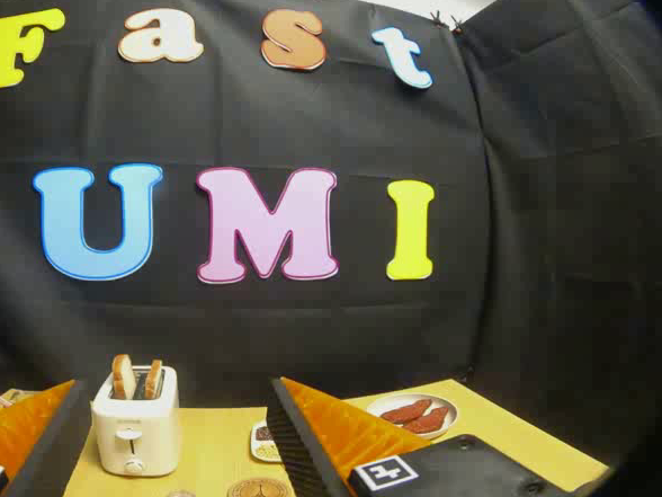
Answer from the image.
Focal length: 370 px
### Give me the depth of the spot at pixel [171, 432]. Measure in cm.
Seen from the camera, the spot at pixel [171, 432] lies at a depth of 44.6 cm.

### Find the depth of the spot at pixel [315, 122]. Measure in cm.
From where the picture was taken, the spot at pixel [315, 122] is about 93.1 cm away.

### The spot at pixel [191, 418] is how far from the camera, in cm?
The spot at pixel [191, 418] is at a depth of 67.0 cm.

